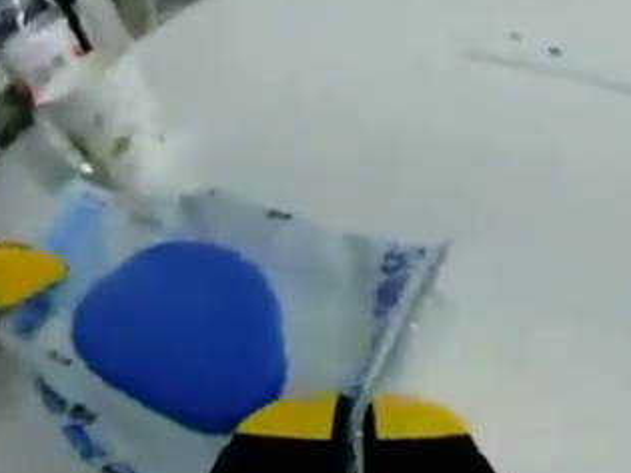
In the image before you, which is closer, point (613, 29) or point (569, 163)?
point (569, 163)

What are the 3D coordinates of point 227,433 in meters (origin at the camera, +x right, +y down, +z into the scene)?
(-0.031, 0.068, 0.133)

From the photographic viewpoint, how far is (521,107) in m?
0.210

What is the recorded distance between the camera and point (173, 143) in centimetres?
28.3

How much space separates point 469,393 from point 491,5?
325mm

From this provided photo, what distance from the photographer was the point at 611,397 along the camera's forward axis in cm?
10.8

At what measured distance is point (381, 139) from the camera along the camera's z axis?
0.731ft

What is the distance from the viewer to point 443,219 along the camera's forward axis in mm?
177

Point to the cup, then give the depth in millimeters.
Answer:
(111, 119), 214 millimeters

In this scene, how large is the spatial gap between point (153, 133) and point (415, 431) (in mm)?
226

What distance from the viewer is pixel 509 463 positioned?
10.8cm

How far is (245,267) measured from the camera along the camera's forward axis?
17.1 centimetres

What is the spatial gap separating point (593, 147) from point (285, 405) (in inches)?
7.34

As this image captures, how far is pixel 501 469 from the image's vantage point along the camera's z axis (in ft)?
0.355

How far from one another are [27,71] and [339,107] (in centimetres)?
21.5

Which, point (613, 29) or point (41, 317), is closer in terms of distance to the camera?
point (41, 317)

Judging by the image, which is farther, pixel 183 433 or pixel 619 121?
pixel 619 121

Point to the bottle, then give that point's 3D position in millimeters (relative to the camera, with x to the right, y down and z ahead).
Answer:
(29, 39), at (-193, -124, 211)

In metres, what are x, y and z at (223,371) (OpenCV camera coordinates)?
(-0.033, 0.048, 0.142)
